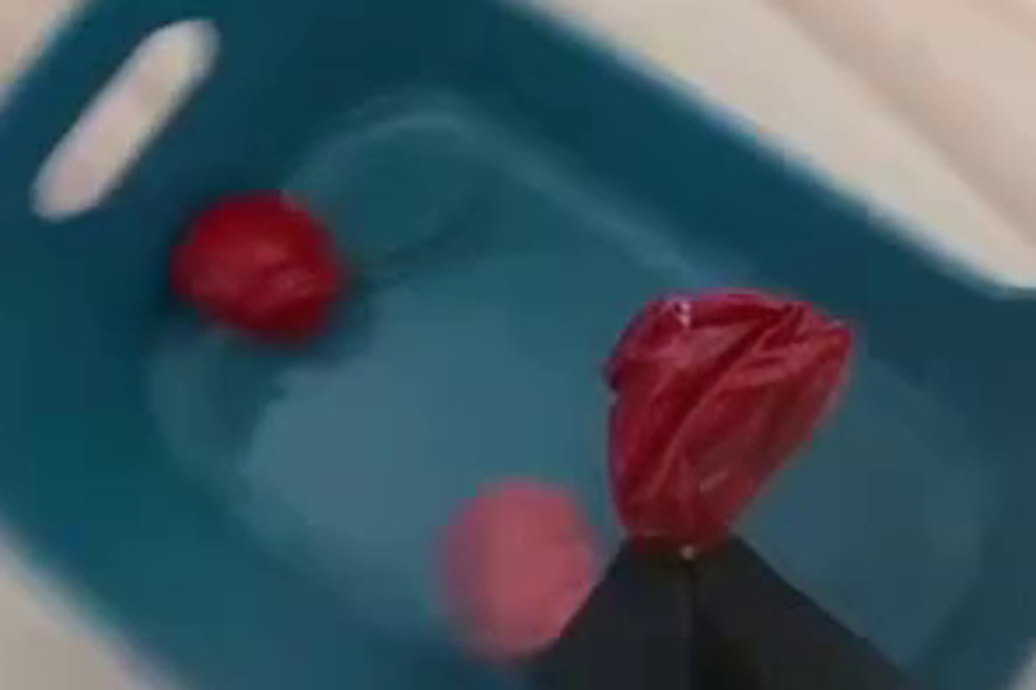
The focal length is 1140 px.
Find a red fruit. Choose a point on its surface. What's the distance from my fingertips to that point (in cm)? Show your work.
Where the fingertips would meet: pixel (689, 573), depth ~ 10.9 cm
Red fruit: pixel (257, 271), depth ~ 18.6 cm
Ahead = object depth - fingertip depth = 18.6 - 10.9 = 7.7 cm
Right of the fingertips ~ -6.3 cm
Down from the fingertips ~ -3.6 cm
Distance = sqrt(ahead**2 + right**2 + down**2) = sqrt(7.7**2 + (-6.3)**2 + (-3.6)**2) = 10.6 cm
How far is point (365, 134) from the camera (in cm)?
20.4
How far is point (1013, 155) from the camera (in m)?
0.199
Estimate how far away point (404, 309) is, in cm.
19.9
